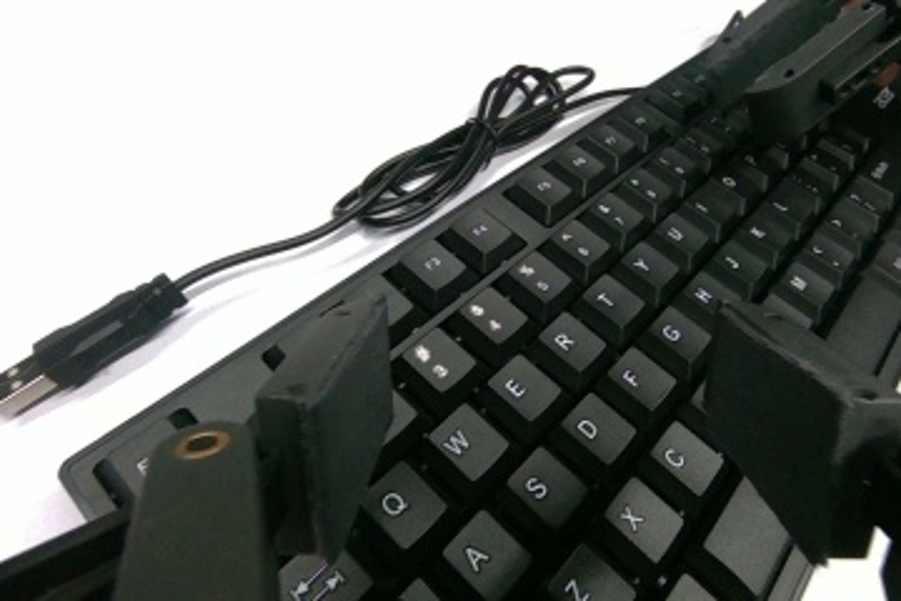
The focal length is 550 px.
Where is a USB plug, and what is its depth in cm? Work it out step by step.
Position in the image: (88, 344)
Edge pixels: (72, 326), (98, 369)
Size in pixels = √((98 − 72)² + (369 − 326)²) = 50 px
Physical size ≈ 1.3 cm
Distance from the camera = focal length × physical size ÷ size in pixels = 550 × 1.3 ÷ 50 = 14.3 cm
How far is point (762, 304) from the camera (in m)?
0.16
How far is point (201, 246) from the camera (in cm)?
16.7
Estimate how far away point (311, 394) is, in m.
0.07
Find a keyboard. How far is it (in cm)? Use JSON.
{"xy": [559, 492], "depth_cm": 11.6}
